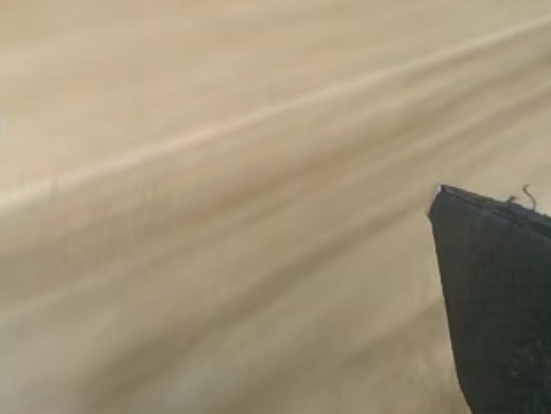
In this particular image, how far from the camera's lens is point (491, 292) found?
95 millimetres

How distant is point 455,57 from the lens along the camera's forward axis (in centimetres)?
33.0

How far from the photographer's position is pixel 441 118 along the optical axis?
0.31 metres

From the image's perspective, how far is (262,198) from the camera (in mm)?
251

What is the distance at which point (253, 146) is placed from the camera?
0.26 metres

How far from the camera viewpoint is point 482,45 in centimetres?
34.1

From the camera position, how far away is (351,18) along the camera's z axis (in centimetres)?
31.9

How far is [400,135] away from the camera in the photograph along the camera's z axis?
0.958 ft

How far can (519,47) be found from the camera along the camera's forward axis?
1.148ft
